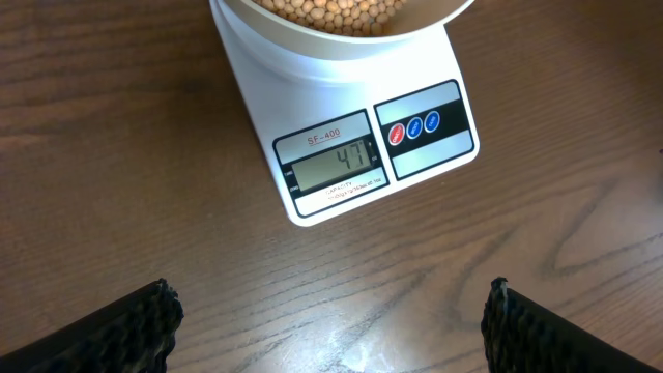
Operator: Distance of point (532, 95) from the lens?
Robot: The image puts point (532, 95) at a depth of 0.28 m.
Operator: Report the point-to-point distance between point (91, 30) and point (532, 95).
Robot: The straight-line distance between point (91, 30) and point (532, 95) is 0.33 m.
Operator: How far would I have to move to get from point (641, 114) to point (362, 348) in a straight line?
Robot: Between point (641, 114) and point (362, 348), the distance is 0.32 m.
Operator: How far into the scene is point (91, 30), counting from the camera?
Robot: From the lens, point (91, 30) is about 0.22 m away.
